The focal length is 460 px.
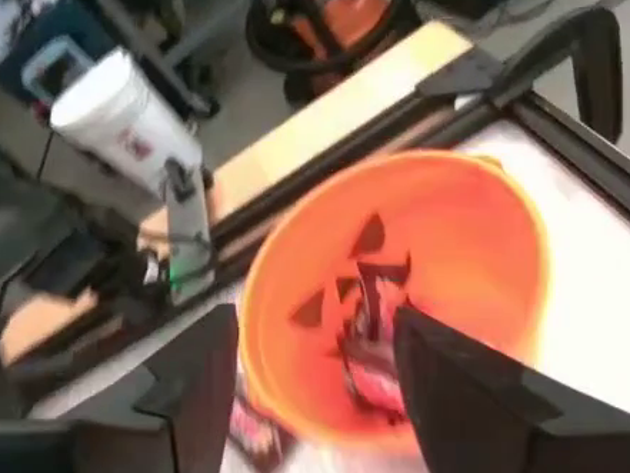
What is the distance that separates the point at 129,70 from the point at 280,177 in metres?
1.705

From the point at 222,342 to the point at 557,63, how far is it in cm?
37.5

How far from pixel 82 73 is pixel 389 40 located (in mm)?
1403

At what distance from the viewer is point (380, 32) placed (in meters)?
1.645

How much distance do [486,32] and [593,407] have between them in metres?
1.790

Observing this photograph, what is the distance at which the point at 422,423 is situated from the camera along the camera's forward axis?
90mm

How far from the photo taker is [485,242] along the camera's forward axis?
25.9 centimetres

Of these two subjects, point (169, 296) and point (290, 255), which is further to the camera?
point (169, 296)

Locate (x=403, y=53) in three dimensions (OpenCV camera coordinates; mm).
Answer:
(94, -196, 509)

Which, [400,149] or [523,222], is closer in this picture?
[523,222]

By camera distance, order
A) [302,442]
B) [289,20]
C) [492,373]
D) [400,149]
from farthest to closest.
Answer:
[289,20], [400,149], [302,442], [492,373]

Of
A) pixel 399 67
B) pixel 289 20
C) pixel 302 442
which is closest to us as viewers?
pixel 302 442

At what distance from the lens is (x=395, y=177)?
0.264m

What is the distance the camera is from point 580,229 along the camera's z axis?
0.306 metres

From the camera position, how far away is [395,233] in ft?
0.951

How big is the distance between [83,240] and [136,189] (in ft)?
6.973

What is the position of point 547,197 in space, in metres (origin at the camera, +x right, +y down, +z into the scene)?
(0.157, -0.026, 0.329)

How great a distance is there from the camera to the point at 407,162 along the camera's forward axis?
0.254 m

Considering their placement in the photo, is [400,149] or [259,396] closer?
[259,396]

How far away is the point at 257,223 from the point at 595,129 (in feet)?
1.014

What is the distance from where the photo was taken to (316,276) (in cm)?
29.1

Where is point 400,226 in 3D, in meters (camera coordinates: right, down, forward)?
(0.051, -0.006, 0.287)

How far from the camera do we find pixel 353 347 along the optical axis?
0.876 feet
